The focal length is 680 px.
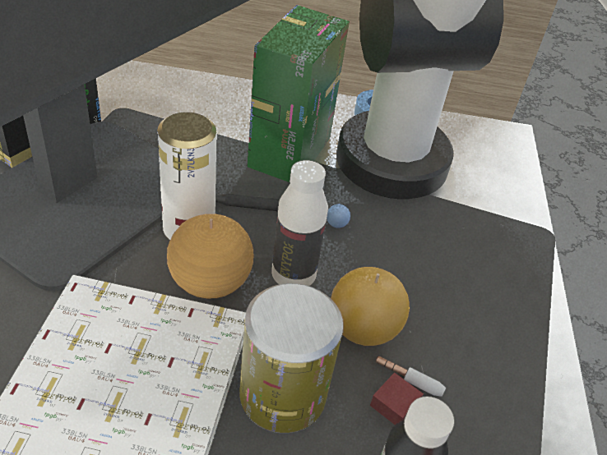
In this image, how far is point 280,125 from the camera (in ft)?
2.42

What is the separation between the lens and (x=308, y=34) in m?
0.71

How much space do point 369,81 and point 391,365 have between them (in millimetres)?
577

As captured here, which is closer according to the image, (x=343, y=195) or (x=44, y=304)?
(x=44, y=304)

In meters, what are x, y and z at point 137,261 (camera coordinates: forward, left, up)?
(0.676, 0.164, -0.034)

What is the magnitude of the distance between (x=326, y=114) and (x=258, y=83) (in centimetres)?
10.9

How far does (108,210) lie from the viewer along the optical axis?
709mm

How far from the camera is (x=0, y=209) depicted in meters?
0.69

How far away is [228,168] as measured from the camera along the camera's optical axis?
0.79m

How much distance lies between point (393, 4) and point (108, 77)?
430mm

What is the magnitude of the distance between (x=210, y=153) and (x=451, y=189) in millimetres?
320

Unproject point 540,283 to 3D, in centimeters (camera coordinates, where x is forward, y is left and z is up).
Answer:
(71.2, -25.0, -5.9)

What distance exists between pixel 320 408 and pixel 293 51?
1.149 ft

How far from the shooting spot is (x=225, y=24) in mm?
1028

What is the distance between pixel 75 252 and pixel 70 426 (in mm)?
194

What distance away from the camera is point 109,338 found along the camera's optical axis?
58.4 centimetres

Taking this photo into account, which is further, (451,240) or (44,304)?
(451,240)

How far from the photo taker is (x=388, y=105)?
28.97 inches

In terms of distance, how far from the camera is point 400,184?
0.76m

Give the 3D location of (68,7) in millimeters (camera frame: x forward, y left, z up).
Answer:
(587, 201, 189)
